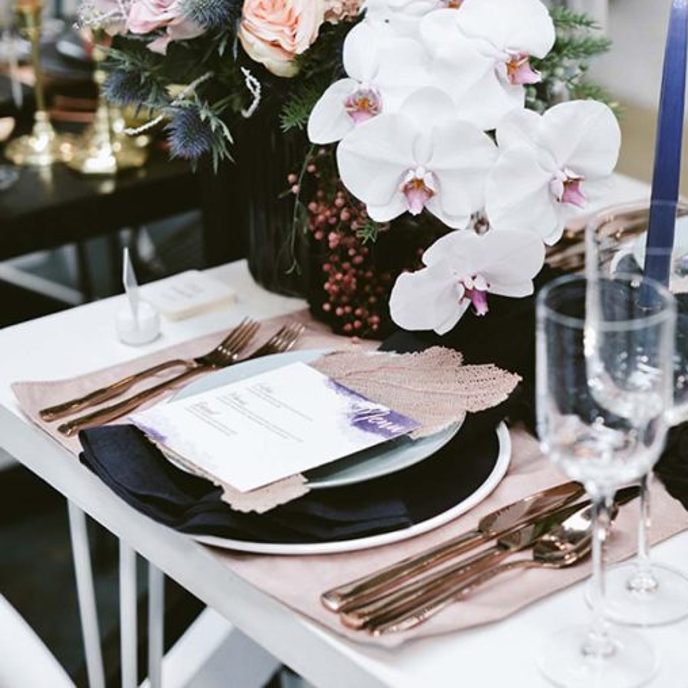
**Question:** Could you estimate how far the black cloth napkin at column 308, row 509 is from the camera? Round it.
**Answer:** In camera coordinates, the black cloth napkin at column 308, row 509 has a depth of 1.3 metres.

